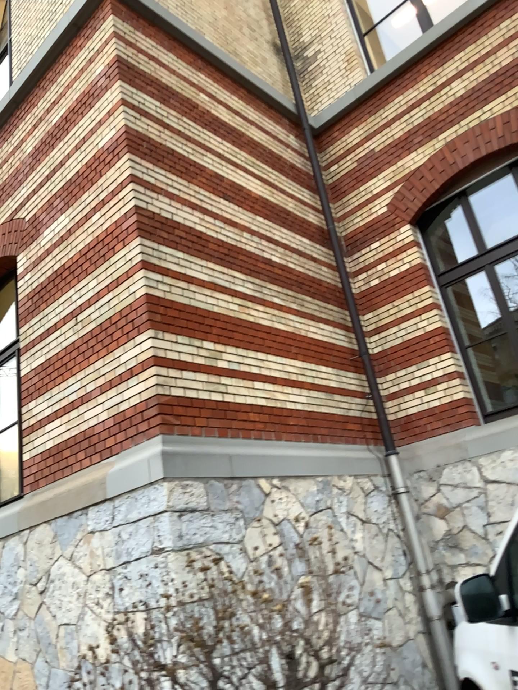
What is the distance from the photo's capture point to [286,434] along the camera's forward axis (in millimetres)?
4758

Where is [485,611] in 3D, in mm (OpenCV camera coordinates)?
(1039, 1251, 2605)

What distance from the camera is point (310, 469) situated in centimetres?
464

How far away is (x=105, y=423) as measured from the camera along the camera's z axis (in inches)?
169

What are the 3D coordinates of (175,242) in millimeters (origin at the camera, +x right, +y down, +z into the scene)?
(-658, -761, 4566)

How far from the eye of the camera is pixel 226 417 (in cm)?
442

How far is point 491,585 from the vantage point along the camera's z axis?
2678 mm

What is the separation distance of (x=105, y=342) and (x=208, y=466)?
4.26 ft

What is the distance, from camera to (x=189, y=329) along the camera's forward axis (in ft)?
14.6

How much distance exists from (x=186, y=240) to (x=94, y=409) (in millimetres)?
1540

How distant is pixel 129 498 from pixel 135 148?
289 cm

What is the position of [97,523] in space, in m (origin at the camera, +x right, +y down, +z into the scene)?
(-1.09, 1.26, 3.87)

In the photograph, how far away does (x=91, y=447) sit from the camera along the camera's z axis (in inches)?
171

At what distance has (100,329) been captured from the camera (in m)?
4.50

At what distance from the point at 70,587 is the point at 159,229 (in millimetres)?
2693

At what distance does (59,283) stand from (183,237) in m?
1.18

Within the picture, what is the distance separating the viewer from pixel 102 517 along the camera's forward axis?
3.85 m
